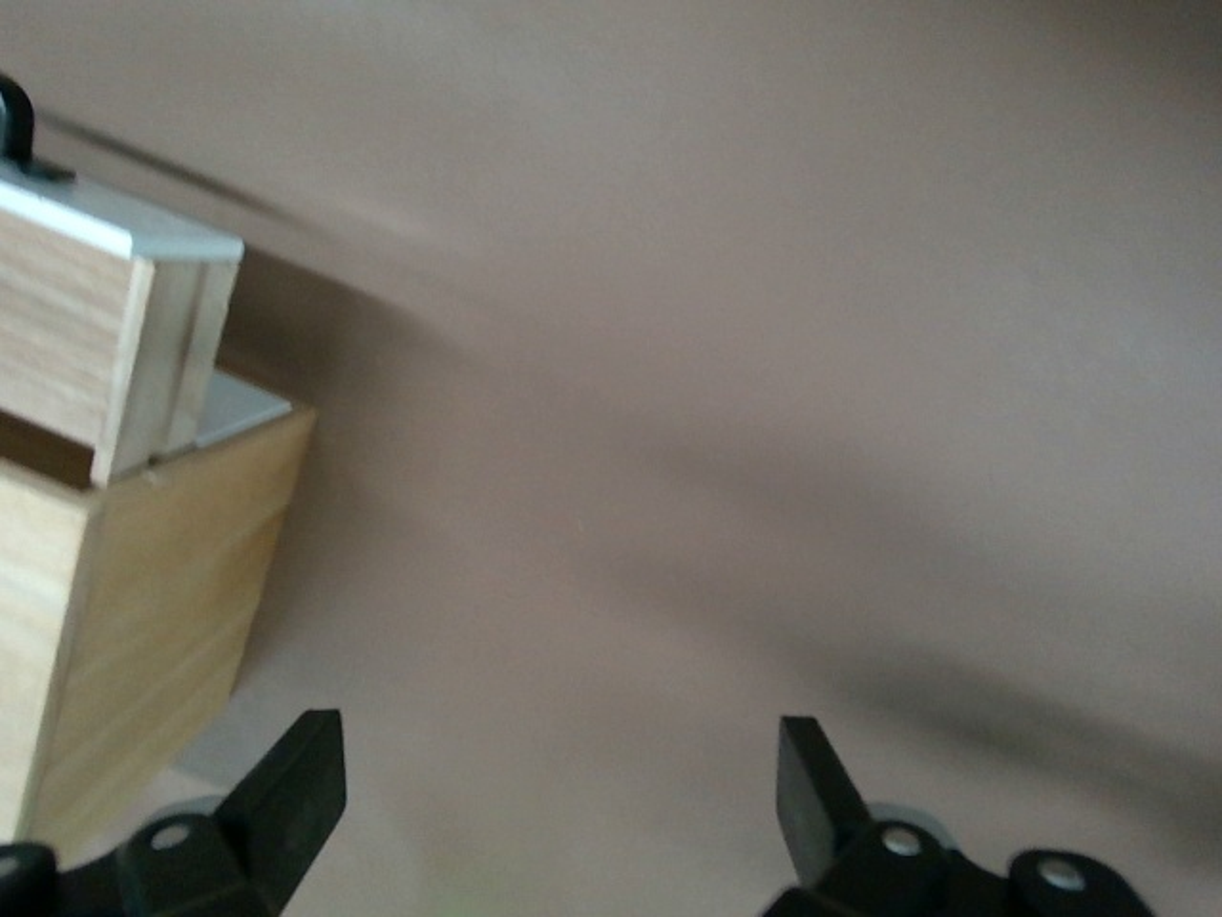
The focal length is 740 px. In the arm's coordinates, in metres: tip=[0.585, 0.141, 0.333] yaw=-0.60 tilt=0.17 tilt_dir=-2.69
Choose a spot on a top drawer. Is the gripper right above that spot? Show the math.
Top drawer: at (117, 285)
Spot straight below the gripper: (636, 423)
Offset right in the picture ≈ -0.211 m
Offset up in the picture ≈ 0.094 m
Picture right, in the arm's axes = (cos(yaw), sin(yaw)) = (cos(-0.60), sin(-0.60)) = (0.825, -0.565)
Picture up, in the arm's axes = (-sin(yaw), cos(yaw)) = (0.565, 0.825)
Move = offset right × picture right + offset up × picture up = -0.211 × (0.825, -0.565) + 0.094 × (0.565, 0.825) = (-0.121, 0.197) m
Target = tip + move = (0.585, 0.141) + (-0.121, 0.197) = (0.464, 0.338) m
Length of the move = √((-0.121)² + 0.197²) = 0.231 m
Lined up (within 0.02 m)? 0.231 ≥ 0.02, so no
